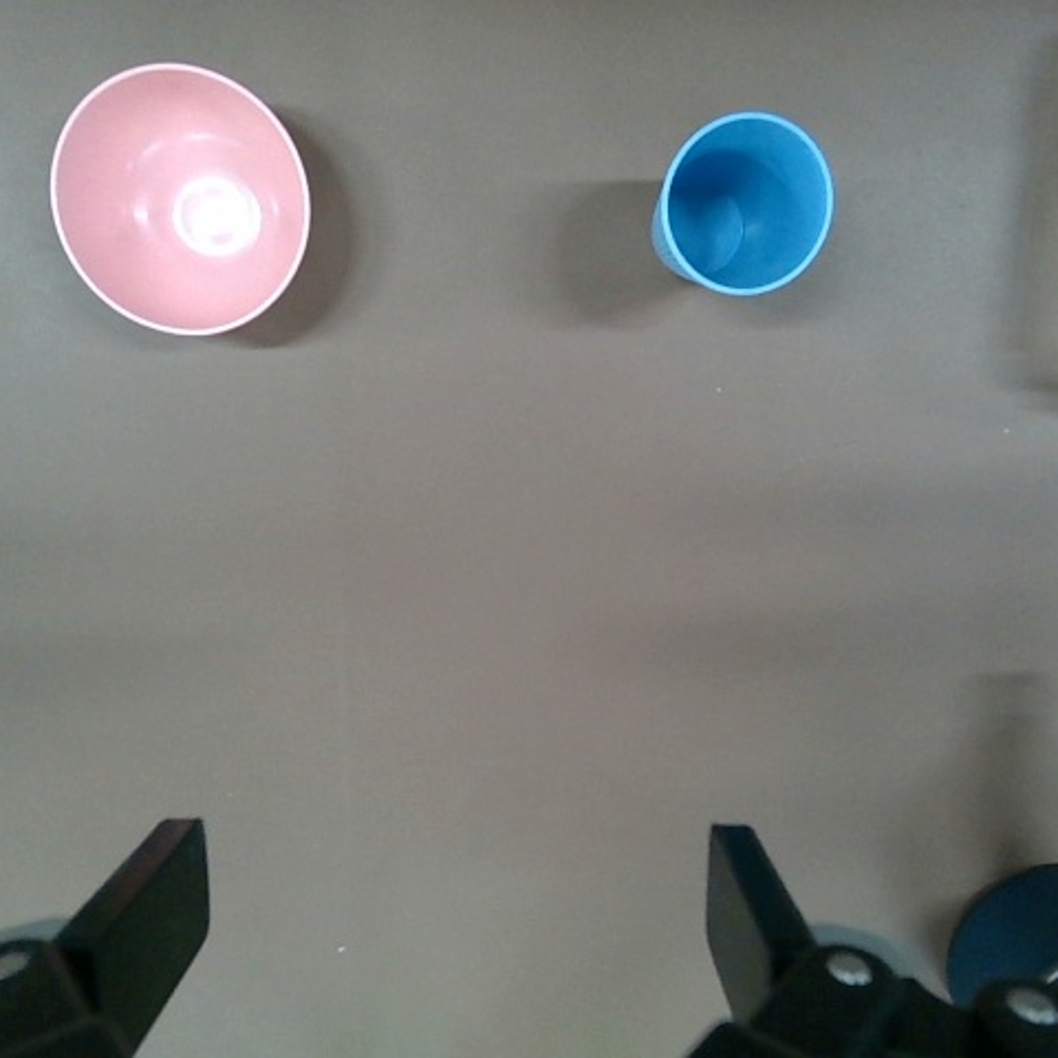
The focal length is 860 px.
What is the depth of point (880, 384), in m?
0.53
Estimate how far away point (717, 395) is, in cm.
52.8
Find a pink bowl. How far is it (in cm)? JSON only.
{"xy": [181, 210], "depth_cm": 48.6}
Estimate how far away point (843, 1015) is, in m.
0.10
